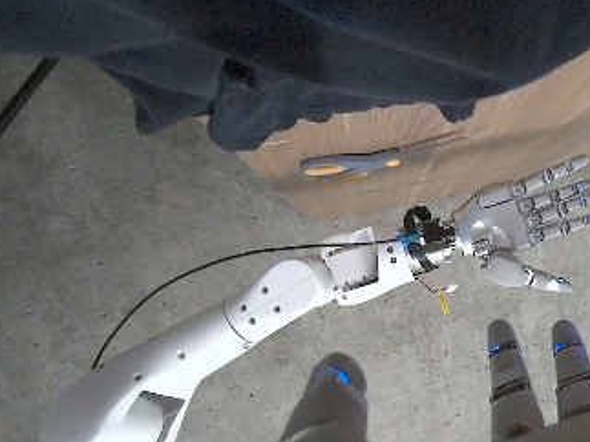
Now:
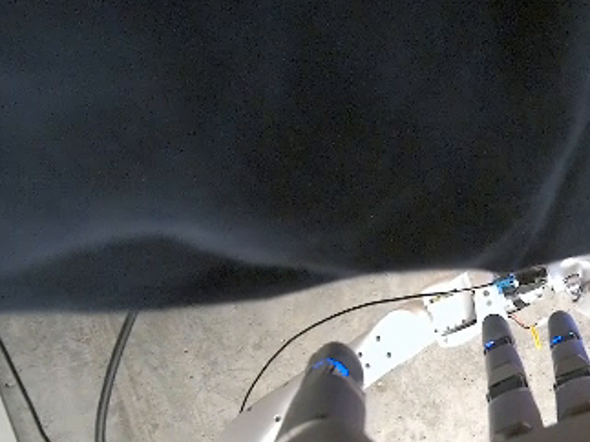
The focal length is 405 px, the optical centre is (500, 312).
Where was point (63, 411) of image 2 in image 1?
out of view
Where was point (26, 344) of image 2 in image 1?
out of view
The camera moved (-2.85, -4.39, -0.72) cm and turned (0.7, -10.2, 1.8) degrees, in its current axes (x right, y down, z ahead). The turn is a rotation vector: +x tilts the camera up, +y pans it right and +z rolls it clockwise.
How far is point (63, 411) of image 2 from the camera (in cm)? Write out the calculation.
In image 1: out of view, so can't triangulate
Estimated depth ≈ 89.3 cm
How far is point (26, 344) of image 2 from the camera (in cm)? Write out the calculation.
In image 1: out of view, so can't triangulate
Estimated depth ≈ 87.6 cm
